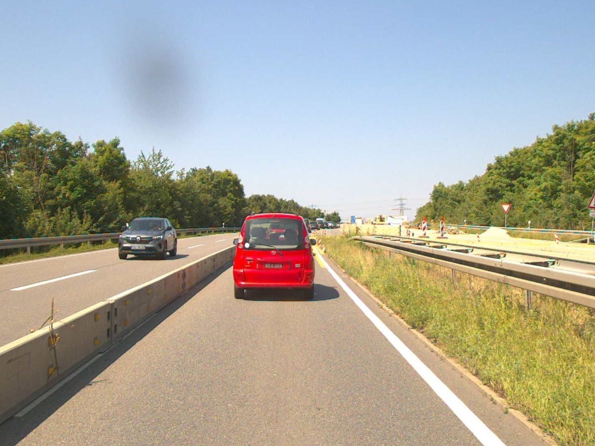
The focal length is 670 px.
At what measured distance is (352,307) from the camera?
1207 cm

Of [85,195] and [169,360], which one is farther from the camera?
[85,195]

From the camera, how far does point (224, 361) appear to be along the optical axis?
7.47 m

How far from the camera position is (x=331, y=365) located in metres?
7.23

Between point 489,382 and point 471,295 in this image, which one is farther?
point 471,295

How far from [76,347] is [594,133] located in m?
67.9

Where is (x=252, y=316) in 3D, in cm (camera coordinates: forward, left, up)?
(1089, 72, -145)

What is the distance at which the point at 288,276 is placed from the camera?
1281cm

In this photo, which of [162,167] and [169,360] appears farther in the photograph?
[162,167]

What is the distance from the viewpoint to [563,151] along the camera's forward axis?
235 ft

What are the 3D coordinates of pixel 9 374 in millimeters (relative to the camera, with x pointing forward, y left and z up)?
(4969, 2151, -1079)

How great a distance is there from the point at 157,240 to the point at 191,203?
52.6m

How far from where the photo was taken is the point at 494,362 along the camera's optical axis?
6428mm

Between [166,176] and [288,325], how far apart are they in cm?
5570

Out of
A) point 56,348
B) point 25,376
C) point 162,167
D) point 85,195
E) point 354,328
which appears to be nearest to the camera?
point 25,376

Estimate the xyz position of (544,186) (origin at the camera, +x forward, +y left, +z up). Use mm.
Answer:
(67079, -24395, 3425)

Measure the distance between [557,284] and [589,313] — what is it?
1.65ft

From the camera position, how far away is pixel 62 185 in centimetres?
4362

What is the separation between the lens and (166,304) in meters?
11.9

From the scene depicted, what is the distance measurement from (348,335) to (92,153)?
171 ft

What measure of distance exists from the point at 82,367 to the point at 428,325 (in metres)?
4.51

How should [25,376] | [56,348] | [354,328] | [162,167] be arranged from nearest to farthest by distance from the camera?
[25,376] → [56,348] → [354,328] → [162,167]

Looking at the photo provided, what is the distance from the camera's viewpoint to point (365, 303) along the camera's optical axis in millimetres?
12727
